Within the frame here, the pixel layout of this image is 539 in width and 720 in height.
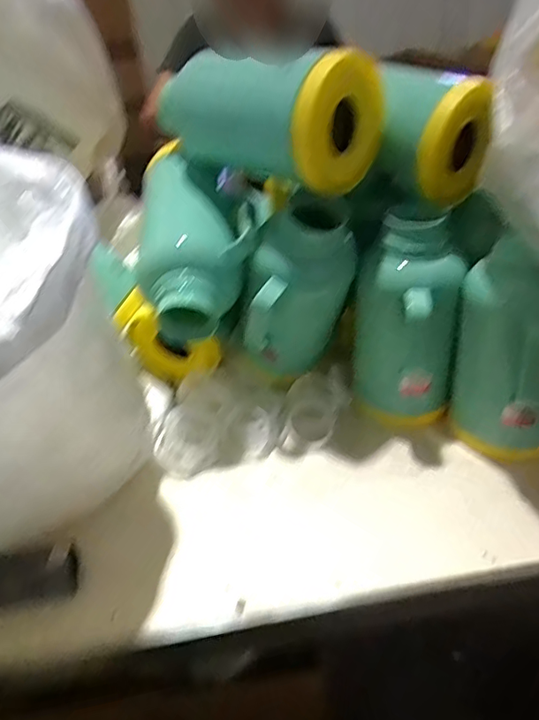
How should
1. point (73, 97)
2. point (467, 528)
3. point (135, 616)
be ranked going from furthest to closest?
1. point (73, 97)
2. point (467, 528)
3. point (135, 616)

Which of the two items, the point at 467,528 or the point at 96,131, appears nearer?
the point at 467,528

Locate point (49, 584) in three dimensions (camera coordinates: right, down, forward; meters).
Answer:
(-0.227, 0.231, 0.568)

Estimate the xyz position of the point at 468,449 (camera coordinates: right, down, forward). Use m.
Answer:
(0.256, 0.115, 0.708)

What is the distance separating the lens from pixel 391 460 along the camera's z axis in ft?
2.322

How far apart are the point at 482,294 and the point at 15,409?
48.4 centimetres

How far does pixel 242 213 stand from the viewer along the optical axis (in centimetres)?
69.8

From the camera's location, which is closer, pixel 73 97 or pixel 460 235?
pixel 460 235

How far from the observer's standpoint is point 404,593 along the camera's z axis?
556mm

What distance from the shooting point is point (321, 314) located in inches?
27.64

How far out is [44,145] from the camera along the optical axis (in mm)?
917

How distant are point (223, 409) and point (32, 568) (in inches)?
11.51

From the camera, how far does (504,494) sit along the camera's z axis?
671 mm

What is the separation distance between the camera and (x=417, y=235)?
2.050ft

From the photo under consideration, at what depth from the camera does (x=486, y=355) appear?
2.177ft

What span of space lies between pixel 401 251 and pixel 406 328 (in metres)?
0.095

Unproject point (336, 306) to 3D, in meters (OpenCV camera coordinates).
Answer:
(0.085, -0.068, 0.698)

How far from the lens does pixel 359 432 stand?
30.96 inches

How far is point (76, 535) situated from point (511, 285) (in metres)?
0.537

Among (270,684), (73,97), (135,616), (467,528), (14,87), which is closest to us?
(135,616)

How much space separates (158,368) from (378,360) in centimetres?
31.3

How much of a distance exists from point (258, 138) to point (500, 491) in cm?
50.6

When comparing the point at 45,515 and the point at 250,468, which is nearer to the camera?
the point at 45,515
